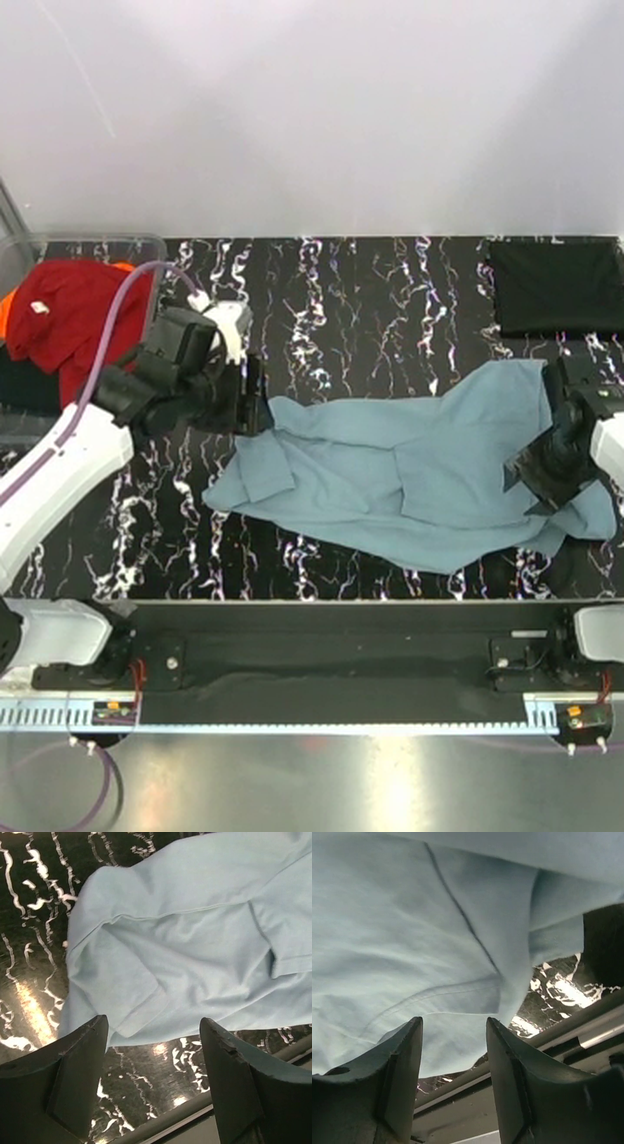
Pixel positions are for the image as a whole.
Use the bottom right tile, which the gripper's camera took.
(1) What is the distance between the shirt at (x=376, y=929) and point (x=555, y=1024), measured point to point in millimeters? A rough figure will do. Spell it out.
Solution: One hundred eighty-four millimetres.
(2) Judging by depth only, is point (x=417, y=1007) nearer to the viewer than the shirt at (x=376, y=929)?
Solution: No.
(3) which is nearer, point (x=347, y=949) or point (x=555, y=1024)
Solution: Point (x=347, y=949).
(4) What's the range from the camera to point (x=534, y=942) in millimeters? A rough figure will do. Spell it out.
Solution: One hundred seventy-nine millimetres.
